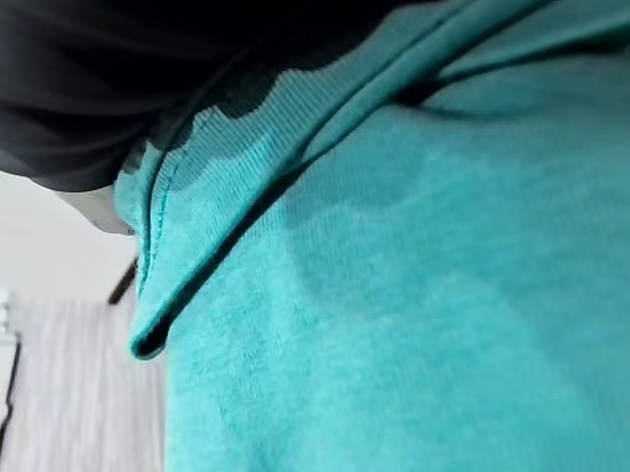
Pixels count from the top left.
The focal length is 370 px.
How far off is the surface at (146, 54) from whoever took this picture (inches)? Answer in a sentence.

The surface at (146, 54) appears at a camera distance of 2.3 inches.

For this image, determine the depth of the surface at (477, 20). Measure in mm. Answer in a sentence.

From the lens, the surface at (477, 20) is about 62 millimeters away.

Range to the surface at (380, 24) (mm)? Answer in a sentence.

The distance between the lens and the surface at (380, 24) is 64 millimeters.

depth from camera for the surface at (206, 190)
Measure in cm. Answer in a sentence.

The camera is separated from the surface at (206, 190) by 7.6 centimeters.

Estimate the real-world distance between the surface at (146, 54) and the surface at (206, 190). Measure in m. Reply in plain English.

Straight-line distance, the surface at (146, 54) to the surface at (206, 190): 0.027 meters.

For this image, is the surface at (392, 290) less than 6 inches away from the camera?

yes

